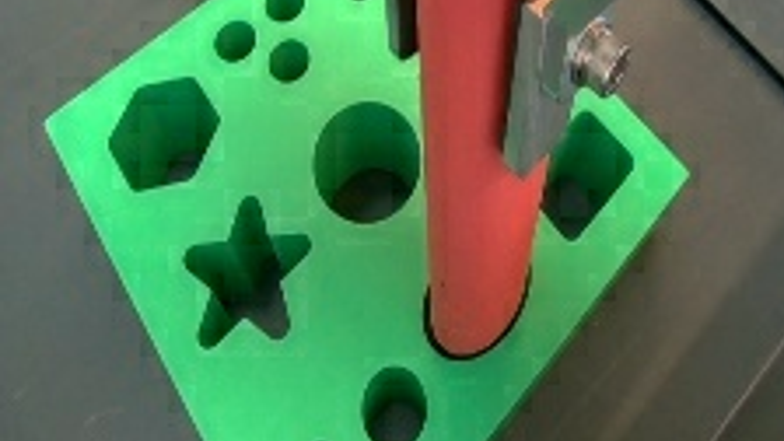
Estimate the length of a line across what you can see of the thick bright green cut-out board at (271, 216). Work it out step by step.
Real span ≈ 23.7 cm
Edges: (103, 82), (514, 409)
Apparent span = sqrt((514 - 103)^2 + (409 - 82)^2) = 525 px
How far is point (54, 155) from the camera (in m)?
0.321
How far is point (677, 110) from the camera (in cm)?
34.7
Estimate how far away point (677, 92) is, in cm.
35.2
